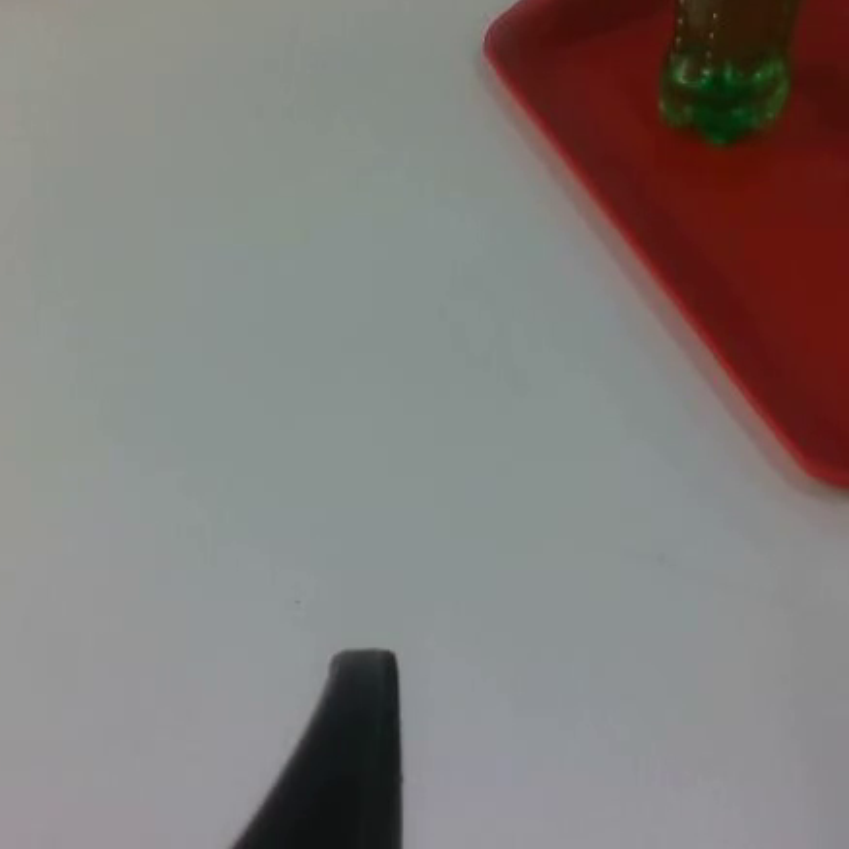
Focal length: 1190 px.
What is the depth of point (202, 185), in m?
0.613
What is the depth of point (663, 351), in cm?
51.5
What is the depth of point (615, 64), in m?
0.647
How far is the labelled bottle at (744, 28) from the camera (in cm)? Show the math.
Real span ≈ 5.3 cm
Opposite edges: (675, 18), (790, 35)
Span in the image = √((790 − 675)² + (35 − 18)²) = 116 px
Distance = focal length × real span / span in the image = 1190 × 5.3 / 116 = 54.4 cm
